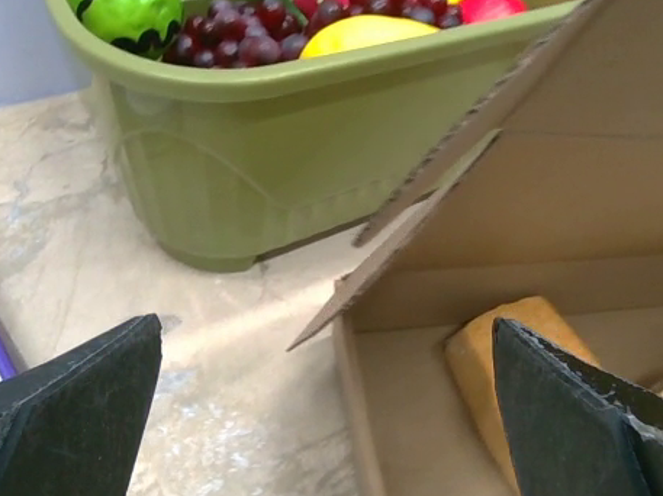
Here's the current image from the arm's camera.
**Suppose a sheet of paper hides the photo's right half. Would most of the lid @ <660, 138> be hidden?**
yes

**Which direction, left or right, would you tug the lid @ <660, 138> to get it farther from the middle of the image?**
right

